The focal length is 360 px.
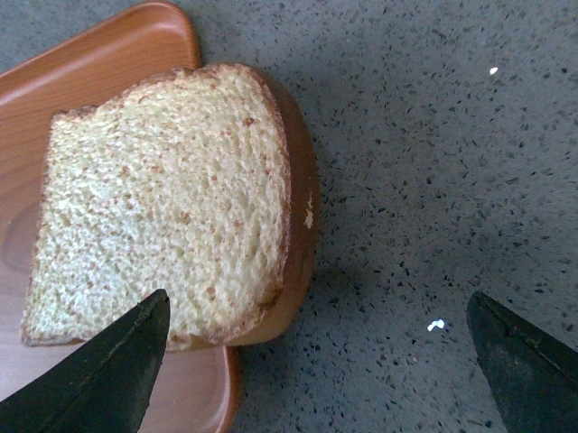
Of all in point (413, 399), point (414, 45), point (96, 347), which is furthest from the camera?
point (414, 45)

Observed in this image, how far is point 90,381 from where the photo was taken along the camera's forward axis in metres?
0.07

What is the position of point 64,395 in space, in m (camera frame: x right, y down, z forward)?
(-0.039, 0.031, 0.062)

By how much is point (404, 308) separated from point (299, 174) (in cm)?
6.3

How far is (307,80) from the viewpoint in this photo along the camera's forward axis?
163 millimetres

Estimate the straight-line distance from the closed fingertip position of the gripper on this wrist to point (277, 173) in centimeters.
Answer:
4.3

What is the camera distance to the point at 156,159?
145mm

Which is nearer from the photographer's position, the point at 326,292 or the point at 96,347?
the point at 96,347

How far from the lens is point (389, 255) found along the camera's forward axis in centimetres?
13.8

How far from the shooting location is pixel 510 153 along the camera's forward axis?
0.13 metres

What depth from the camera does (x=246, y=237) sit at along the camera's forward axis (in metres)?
0.12

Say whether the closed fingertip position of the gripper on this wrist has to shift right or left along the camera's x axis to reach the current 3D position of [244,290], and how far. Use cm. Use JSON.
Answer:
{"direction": "left", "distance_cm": 2.2}

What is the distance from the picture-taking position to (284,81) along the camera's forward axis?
16.7 cm

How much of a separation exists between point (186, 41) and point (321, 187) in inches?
4.20

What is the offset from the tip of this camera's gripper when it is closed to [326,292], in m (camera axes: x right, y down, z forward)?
(0.007, 0.006, 0.043)

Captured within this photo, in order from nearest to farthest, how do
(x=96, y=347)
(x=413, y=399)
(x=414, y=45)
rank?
(x=96, y=347) → (x=413, y=399) → (x=414, y=45)

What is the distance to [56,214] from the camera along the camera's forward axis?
17.0 cm

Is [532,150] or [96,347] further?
[532,150]

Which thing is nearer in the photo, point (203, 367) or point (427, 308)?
point (427, 308)

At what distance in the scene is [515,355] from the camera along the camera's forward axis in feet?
0.27

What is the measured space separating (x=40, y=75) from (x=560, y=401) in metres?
0.28

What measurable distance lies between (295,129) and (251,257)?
0.152 ft

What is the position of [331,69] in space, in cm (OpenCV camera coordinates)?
(1.9, -6.8, 16.0)

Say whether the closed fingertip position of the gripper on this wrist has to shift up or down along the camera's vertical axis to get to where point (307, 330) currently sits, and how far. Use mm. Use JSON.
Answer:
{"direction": "down", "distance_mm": 21}

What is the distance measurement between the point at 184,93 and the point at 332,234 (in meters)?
0.08

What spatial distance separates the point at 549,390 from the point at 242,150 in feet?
0.35

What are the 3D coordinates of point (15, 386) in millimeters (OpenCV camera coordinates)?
(-141, 85, 183)
